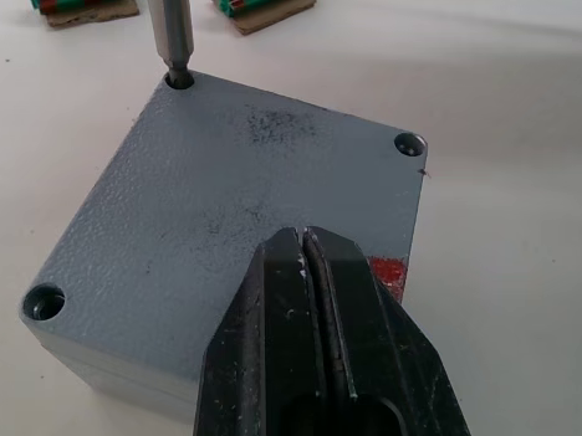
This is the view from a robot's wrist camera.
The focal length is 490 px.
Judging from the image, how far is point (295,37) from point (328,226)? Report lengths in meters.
0.134 meters

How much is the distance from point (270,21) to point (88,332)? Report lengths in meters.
0.168 meters

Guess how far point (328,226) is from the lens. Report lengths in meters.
0.104 meters

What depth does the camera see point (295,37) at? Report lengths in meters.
0.211 meters

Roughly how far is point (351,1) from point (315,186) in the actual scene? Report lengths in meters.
0.154 meters

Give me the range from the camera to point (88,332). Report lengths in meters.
0.085 meters

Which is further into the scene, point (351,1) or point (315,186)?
Point (351,1)

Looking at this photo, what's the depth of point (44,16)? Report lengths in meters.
0.199 meters

